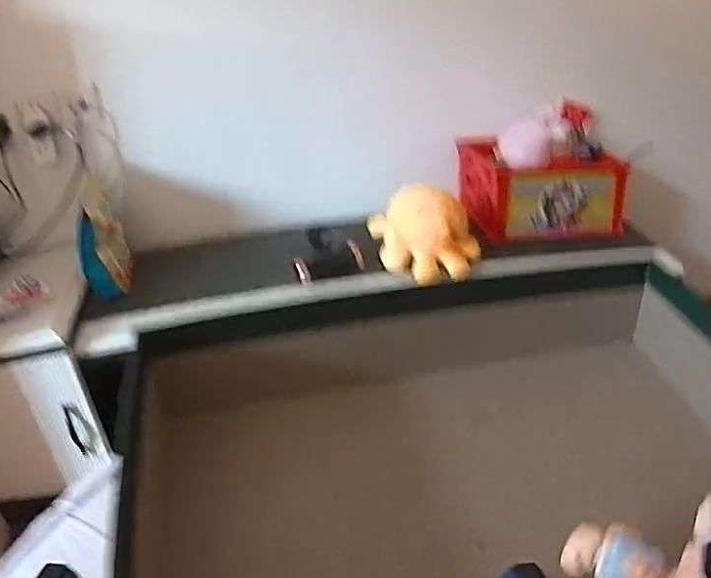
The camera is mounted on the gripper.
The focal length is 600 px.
> Does this frame include the yellow plush?
yes
> Distance of the spot at pixel (45, 485) from the lens? [cm]
approximately 103.2 centimeters
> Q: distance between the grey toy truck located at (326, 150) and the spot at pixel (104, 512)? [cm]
not in this picture
